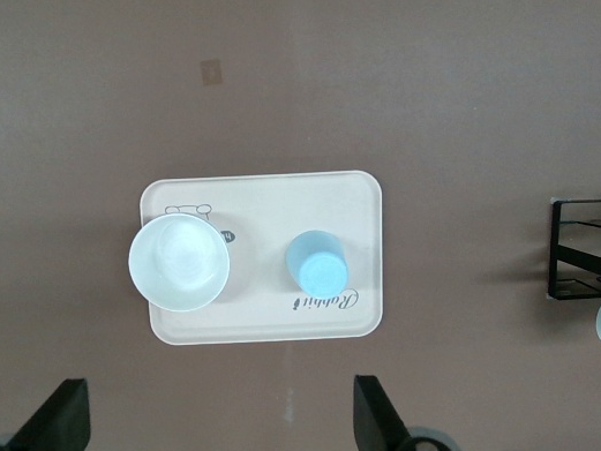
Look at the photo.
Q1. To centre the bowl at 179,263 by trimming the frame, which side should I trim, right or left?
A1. Right.

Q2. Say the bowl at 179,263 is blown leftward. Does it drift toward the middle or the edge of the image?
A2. The edge.

